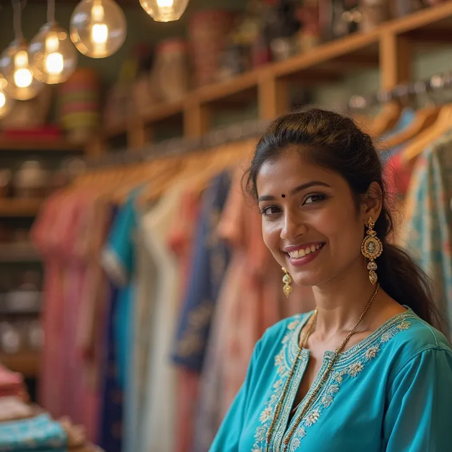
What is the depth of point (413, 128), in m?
2.607
